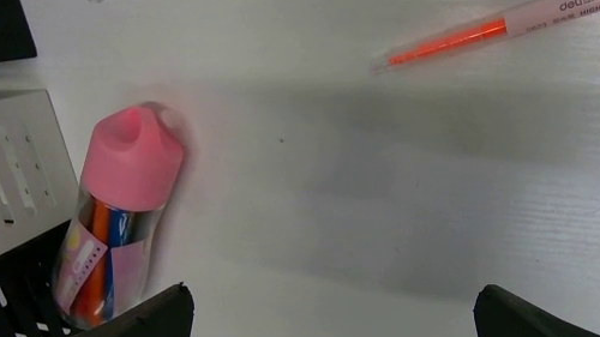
To put the marker located at 119,221 on the opposite side of the orange-and-white highlighter pen located at 550,13 in the camera's view, should it be moved left or right? Answer in JSON.
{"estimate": "right"}
Viewing this image upside down (turned, not mirrored), which side of the marker located at 119,221 is the orange-and-white highlighter pen located at 550,13 on, left or right? Answer in JSON.
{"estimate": "left"}
